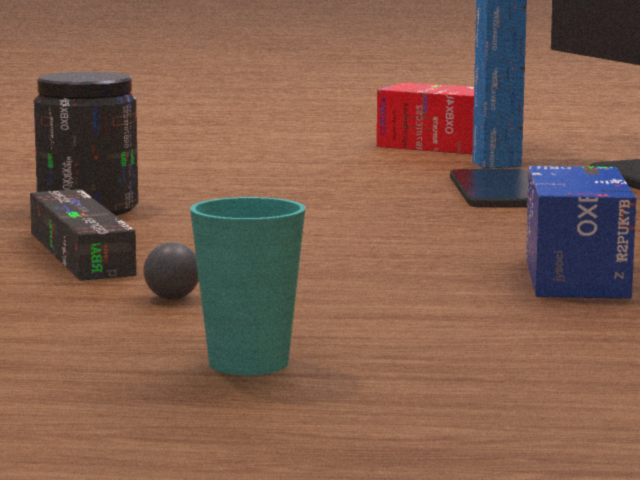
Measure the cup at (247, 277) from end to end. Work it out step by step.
Actual size ≈ 11.1 cm
Edges: (247, 197), (247, 374)
Size in the image = 374 − 197 = 177 px
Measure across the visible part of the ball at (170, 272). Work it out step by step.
Actual size ≈ 3.8 cm
Edges: (167, 243), (173, 298)
Size in the image = √((173 − 167)² + (298 − 243)²) = 55 px
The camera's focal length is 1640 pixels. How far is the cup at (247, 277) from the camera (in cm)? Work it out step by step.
Depth = focal length × actual size ÷ size in the image = 1640 × 11.1 ÷ 177 = 102.8 cm
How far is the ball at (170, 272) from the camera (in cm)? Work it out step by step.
Depth = focal length × actual size ÷ size in the image = 1640 × 3.8 ÷ 55 = 113.3 cm
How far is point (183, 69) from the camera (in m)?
2.582
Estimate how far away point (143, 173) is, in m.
1.644
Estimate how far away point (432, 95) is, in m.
1.775
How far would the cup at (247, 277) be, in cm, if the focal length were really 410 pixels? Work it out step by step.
Depth = focal length × actual size ÷ size in the image = 410 × 11.1 ÷ 177 = 25.7 cm
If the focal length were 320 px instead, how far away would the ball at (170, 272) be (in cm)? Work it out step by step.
Depth = focal length × actual size ÷ size in the image = 320 × 3.8 ÷ 55 = 22.1 cm
